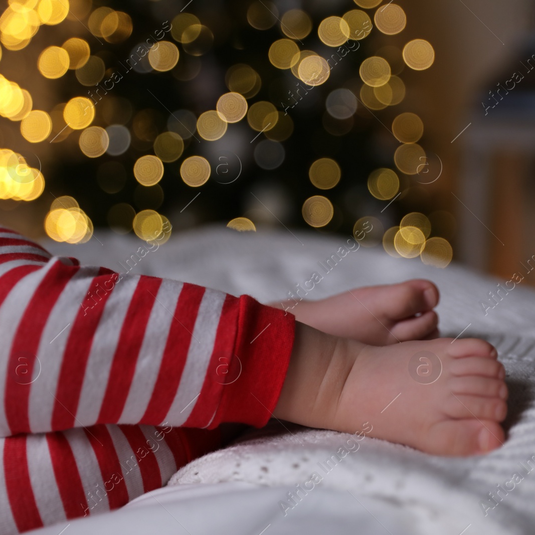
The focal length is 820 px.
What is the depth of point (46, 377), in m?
0.356
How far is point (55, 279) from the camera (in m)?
0.367
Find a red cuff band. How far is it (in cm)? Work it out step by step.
Position in the image: (256, 364)
Edge pixels: (242, 422), (270, 306)
Size in pixels = √((270 − 242)² + (422 − 306)²) = 119 px
Physical size ≈ 5.5 cm
Depth = focal length × physical size / size in pixels = 820 × 5.5 / 119 = 37.9 cm
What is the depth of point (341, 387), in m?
0.390
